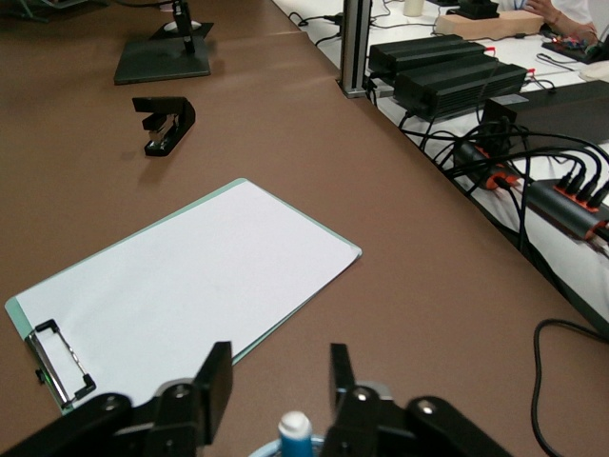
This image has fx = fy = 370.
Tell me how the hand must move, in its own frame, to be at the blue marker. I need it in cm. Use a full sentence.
The displacement from the fingertips to the blue marker in the end-effector frame is 0.6cm to the right, 2.8cm down and 0.3cm back.
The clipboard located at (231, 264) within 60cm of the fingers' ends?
yes
